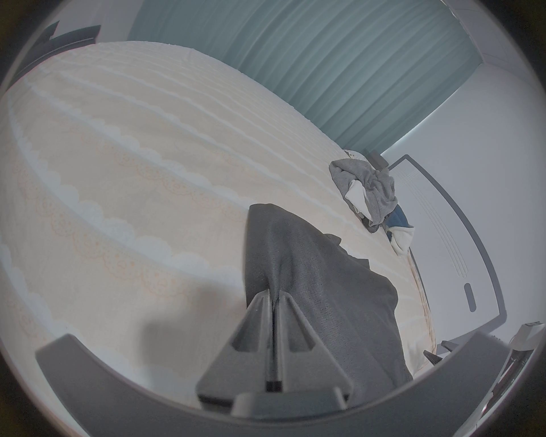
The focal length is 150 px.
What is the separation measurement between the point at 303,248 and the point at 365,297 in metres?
0.141

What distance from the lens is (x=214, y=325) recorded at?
0.259 ft

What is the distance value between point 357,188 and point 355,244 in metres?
0.179

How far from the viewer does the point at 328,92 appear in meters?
1.024

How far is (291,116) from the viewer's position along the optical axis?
2.023 feet

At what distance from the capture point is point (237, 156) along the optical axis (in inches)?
7.35

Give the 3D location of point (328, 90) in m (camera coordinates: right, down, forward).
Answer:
(0.510, -1.145, 1.012)

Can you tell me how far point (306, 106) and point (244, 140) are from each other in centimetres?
135.7

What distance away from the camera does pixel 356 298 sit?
6.67 inches

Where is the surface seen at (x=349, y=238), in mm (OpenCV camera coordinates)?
(149, 38, 263)

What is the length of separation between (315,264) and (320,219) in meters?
0.097

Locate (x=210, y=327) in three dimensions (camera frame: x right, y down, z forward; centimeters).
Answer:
(-3.9, 7.0, 7.7)

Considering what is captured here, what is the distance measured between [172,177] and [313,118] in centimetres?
152.5

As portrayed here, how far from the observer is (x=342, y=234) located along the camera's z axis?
25.2cm

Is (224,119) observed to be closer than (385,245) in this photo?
Yes

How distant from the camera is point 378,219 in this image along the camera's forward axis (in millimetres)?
335

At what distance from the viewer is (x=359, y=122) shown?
3.864 ft

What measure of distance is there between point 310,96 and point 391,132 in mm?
933

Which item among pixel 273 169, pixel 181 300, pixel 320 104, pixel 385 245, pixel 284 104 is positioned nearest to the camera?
pixel 181 300

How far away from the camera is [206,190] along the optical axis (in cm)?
13.0

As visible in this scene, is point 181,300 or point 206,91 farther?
point 206,91

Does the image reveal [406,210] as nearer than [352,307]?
No

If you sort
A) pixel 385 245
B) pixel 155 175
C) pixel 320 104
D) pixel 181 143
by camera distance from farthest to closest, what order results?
pixel 320 104 > pixel 385 245 > pixel 181 143 > pixel 155 175
